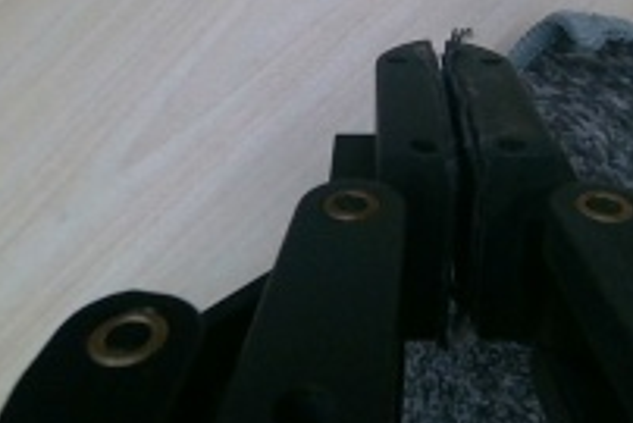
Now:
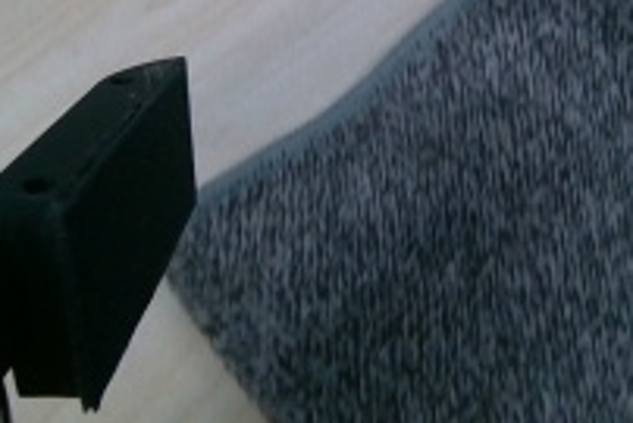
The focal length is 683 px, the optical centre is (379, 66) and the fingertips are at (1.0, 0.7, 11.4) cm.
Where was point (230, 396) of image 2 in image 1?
out of view
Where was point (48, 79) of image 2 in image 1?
[41, 247]
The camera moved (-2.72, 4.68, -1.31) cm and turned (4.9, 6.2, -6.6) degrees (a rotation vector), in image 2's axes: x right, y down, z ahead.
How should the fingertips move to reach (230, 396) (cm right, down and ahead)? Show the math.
Same point in image 1: out of view, so can't triangulate
Depth by eye ≈ 14.8 cm
Right of the camera = (x − centre x) × depth / focal length = (230 − 379) × 14.8 / 683 = -3.2 cm
Down from the camera = (y − centre y) × depth / focal length = (396 − 66) × 14.8 / 683 = 7.2 cm
From the fingertips = (right, down, depth) − fingertips = (-3.2, 7.2, 14.8) − (1.0, 0.7, 11.4) = (-4.2, 6.5, 3.4) cm
If I closed now, would that point be between the fingertips? no
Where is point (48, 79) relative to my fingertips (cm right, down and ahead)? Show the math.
Same point in image 1: (41, 247)
Lens distortion: small
Without the rotation = (41, 247) rotated by (-4.9, -6.2, 6.6) degrees = (-91, 276)
Disparity in y = 276 − 79 = 197 px
Pixels from centre = 276 − 66 = 210 px
Depth = (focal length × move down − pixels from centre × move ahead) / disparity = (683 × 4.68 − 210 × (-1.31)) / 197 = (3196.44 − (-275.1)) / 197 = 3471.54 / 197 = 17.6 cm
Right of the camera = (x − centre x) × depth / focal length = (48 − 379) × 17.6 / 683 = -8.5 cm
Down from the camera = (y − centre y) × depth / focal length = (79 − 66) × 17.6 / 683 = 0.3 cm
From the fingertips = (right, down, depth) − fingertips = (-8.5, 0.3, 17.6) − (1.0, 0.7, 11.4) = (-9.5, -0.4, 6.2) cm
If I closed now, would that point be between the fingertips? no
